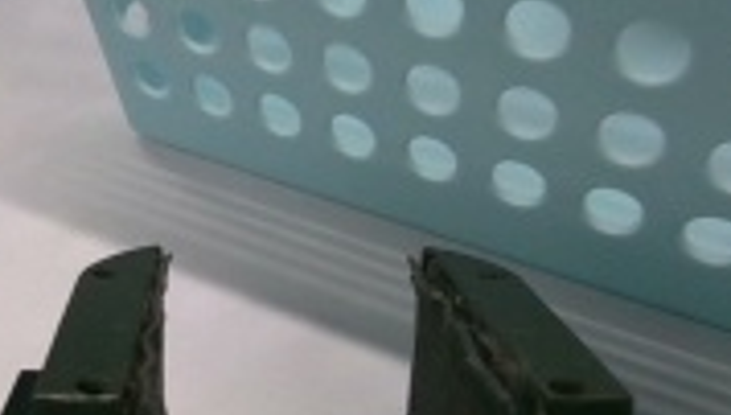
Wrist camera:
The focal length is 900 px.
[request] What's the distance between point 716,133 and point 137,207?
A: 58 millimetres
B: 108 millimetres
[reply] B: 108 millimetres
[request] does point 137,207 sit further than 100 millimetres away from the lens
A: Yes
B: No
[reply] A: Yes
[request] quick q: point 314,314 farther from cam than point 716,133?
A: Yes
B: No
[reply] A: Yes
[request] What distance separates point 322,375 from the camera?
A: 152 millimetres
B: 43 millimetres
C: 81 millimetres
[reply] A: 152 millimetres
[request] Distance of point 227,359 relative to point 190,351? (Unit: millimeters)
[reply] 7 millimetres.
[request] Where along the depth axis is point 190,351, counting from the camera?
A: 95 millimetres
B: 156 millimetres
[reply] B: 156 millimetres
